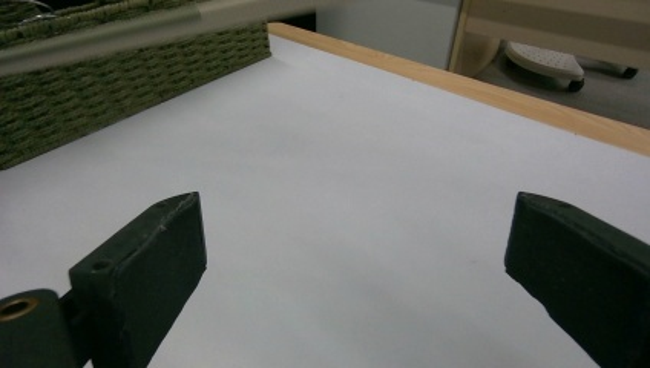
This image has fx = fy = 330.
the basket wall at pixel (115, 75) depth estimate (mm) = 381
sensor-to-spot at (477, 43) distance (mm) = 1552
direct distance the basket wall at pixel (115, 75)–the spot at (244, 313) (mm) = 323
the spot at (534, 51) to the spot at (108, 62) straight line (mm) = 1896
